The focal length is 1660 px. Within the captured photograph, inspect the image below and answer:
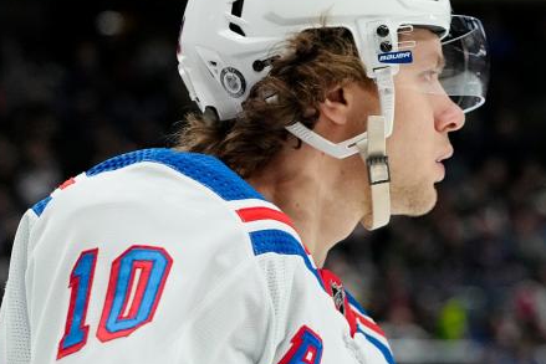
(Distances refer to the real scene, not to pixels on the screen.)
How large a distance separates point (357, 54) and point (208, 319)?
21.2 inches

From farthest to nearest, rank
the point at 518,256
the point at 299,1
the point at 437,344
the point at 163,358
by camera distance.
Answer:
the point at 518,256, the point at 437,344, the point at 299,1, the point at 163,358

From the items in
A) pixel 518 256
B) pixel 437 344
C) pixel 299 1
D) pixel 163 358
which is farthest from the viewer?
pixel 518 256

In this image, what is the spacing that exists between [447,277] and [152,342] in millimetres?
10776

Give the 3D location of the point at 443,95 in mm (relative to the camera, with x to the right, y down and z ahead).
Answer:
(235, -120, 2277)

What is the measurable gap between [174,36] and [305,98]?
1755cm

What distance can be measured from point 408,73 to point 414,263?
1090 centimetres

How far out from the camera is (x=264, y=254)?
1.84 meters

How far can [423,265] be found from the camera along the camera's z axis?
13001mm

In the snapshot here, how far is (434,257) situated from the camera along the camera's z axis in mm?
13122

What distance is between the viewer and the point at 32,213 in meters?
2.02

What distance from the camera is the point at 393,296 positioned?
1145 centimetres

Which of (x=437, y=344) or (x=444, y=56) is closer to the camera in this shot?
(x=444, y=56)

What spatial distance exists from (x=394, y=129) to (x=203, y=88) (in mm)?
262

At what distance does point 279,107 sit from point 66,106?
13413mm

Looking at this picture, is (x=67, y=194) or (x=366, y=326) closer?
(x=67, y=194)

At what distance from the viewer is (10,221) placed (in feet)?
39.8

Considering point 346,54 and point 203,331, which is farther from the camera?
point 346,54

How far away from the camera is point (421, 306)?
11.7 m

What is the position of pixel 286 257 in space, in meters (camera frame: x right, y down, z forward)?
(0.02, 0.09, 1.87)

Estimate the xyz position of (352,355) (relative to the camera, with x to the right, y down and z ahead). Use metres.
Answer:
(0.10, 0.22, 2.10)

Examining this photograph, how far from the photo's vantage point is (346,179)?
7.29ft

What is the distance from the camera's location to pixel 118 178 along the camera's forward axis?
6.12 feet
